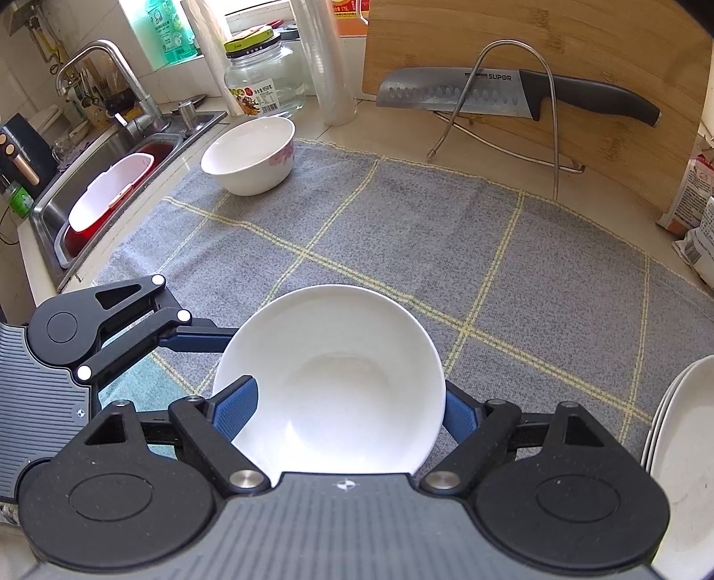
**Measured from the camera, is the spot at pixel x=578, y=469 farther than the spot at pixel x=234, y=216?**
no

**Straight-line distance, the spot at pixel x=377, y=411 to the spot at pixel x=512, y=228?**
~0.216 m

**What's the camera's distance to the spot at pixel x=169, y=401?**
~0.248 m

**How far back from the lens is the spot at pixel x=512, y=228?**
~0.266 m

